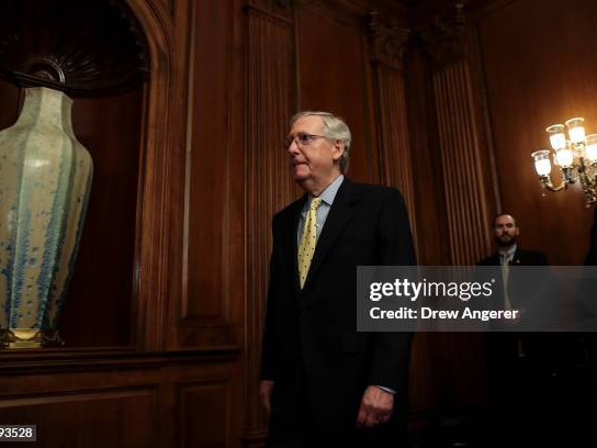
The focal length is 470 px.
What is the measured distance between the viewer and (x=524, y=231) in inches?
145

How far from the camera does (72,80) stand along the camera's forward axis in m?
2.74

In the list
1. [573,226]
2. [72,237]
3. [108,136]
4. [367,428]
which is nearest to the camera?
[367,428]

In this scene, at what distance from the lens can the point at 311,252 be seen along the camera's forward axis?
155cm

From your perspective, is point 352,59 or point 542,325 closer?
point 542,325

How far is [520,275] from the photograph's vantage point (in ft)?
10.6

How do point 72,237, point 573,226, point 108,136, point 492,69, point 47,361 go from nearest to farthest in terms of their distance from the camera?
point 47,361, point 72,237, point 108,136, point 573,226, point 492,69

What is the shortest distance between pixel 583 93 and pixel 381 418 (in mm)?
3248

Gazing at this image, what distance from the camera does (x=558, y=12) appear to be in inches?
144

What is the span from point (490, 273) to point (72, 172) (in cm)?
288

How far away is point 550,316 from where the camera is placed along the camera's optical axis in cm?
310

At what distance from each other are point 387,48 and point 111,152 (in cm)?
261

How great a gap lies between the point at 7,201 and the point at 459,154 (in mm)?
3334

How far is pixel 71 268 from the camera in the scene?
7.64ft

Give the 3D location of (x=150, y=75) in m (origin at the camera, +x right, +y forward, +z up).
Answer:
(-0.85, 2.68, 0.86)

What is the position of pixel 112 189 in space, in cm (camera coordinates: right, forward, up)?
(-109, 271, 20)

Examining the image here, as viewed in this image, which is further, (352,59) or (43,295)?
(352,59)

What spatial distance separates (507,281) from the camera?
330cm

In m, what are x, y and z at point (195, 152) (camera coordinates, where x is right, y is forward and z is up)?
(-0.61, 2.74, 0.42)

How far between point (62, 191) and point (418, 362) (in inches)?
108

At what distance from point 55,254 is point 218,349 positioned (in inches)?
37.7

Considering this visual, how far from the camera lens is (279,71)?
3.30 m

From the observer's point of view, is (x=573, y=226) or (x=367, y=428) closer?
(x=367, y=428)
